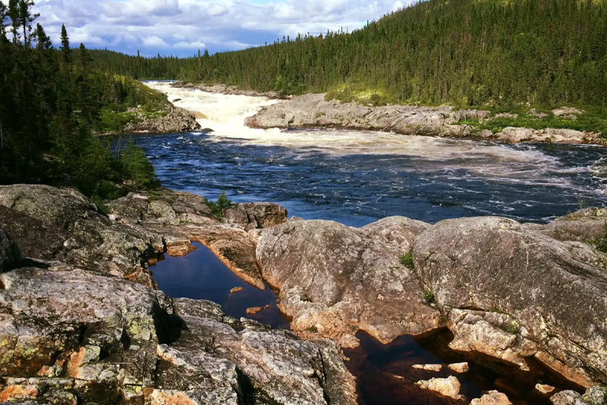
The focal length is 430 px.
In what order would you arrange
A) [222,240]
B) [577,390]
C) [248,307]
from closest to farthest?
[577,390] < [248,307] < [222,240]

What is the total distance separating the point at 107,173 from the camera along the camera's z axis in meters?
33.1

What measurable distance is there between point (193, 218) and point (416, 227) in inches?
561

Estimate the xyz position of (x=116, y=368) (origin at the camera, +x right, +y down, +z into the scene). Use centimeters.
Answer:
(-383, 341, 886)

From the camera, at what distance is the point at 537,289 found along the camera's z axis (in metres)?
14.8

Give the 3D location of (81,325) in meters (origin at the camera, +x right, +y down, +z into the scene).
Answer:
(-4.81, 2.67, 9.37)

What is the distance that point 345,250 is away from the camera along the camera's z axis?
19187 millimetres

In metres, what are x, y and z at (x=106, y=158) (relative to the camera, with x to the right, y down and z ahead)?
(-15.48, -3.42, 33.84)

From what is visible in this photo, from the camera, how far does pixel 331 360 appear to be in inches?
533

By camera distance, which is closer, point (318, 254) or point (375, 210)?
point (318, 254)

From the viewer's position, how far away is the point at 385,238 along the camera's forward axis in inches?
844

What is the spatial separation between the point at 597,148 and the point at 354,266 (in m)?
65.6

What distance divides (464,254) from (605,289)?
4.90m

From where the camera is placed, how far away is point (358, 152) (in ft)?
221

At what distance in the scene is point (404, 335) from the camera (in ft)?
52.8

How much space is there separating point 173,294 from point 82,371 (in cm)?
1019

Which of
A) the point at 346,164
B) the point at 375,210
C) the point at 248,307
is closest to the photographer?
the point at 248,307

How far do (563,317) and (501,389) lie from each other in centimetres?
315

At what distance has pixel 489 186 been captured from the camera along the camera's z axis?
45752 millimetres

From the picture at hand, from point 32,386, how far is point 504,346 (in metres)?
13.6

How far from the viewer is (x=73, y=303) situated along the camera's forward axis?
9.86 metres

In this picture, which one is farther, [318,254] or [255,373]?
[318,254]

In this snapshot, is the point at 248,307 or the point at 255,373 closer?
the point at 255,373
